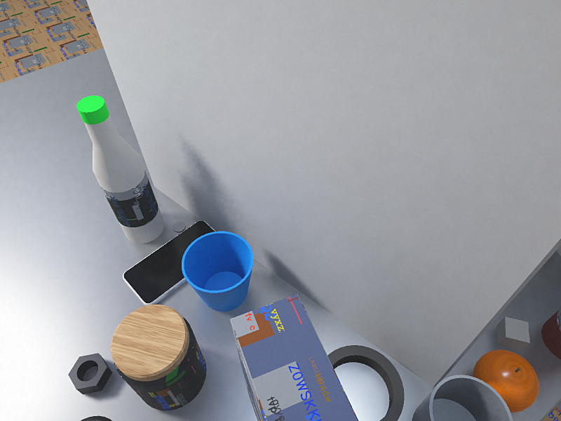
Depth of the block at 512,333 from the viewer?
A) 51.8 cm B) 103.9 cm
A)
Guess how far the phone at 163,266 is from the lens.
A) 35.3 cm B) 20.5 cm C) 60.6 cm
C)
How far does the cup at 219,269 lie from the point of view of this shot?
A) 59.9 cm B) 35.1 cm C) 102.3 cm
A)
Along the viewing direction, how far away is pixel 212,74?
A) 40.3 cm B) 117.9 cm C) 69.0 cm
A)
